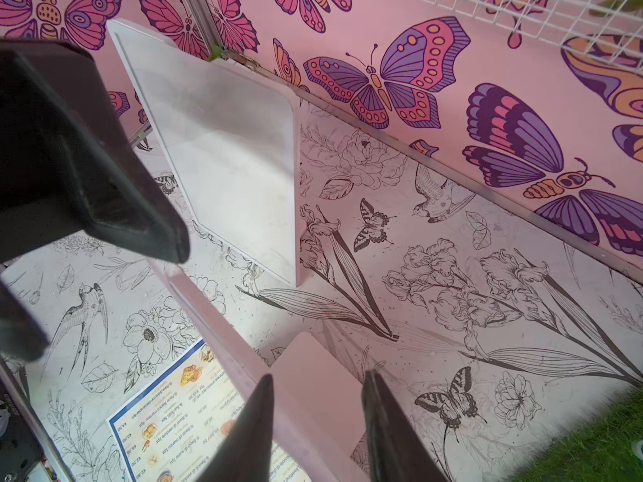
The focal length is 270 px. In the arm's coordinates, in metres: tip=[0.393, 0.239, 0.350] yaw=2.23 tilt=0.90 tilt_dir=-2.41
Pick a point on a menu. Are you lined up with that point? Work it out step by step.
Menu: at (171, 425)
Spot straight below the gripper: (343, 375)
Gap right in the image ≈ -0.255 m
Gap up in the image ≈ -0.064 m
Image right, in the arm's axes = (cos(yaw), sin(yaw)) = (cos(2.23), sin(2.23)) = (-0.612, 0.790)
Image up, in the arm's axes = (-sin(yaw), cos(yaw)) = (-0.790, -0.612)
Move = gap right × image right + gap up × image up = -0.255 × (-0.612, 0.790) + (-0.064) × (-0.790, -0.612) = (0.207, -0.162) m
Target = tip + move = (0.393, 0.239) + (0.207, -0.162) = (0.600, 0.077) m
Length of the move = √(0.207² + (-0.162)²) = 0.263 m
Lined up (within 0.02 m)? 0.263 ≥ 0.02, so no
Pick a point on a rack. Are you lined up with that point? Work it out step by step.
Rack: at (547, 21)
Spot straight below the gripper: (343, 375)
Gap right in the image ≈ 0.236 m
Gap up in the image ≈ 0.326 m
Image right, in the arm's axes = (cos(yaw), sin(yaw)) = (cos(2.23), sin(2.23)) = (-0.612, 0.790)
Image up, in the arm's axes = (-sin(yaw), cos(yaw)) = (-0.790, -0.612)
Move = gap right × image right + gap up × image up = 0.236 × (-0.612, 0.790) + 0.326 × (-0.790, -0.612) = (-0.402, -0.013) m
Target = tip + move = (0.393, 0.239) + (-0.402, -0.013) = (-0.009, 0.226) m
Length of the move = √((-0.402)² + (-0.013)²) = 0.402 m
Lined up (within 0.02 m)? 0.402 ≥ 0.02, so no
